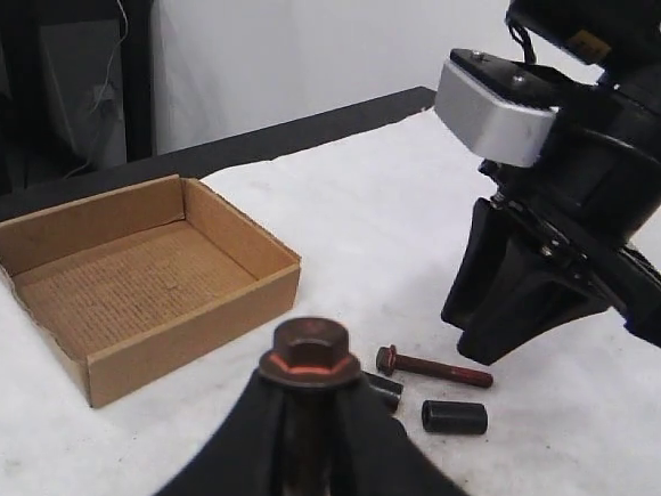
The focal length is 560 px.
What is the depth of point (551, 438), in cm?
33.4
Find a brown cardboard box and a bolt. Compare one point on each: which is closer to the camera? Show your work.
Brown cardboard box: pixel (140, 276), depth ≈ 41.9 cm
Bolt: pixel (389, 362), depth ≈ 35.8 cm
Compare the depths: 35.8 < 41.9
Closer: bolt
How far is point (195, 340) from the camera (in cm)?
34.7
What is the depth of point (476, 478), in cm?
30.7
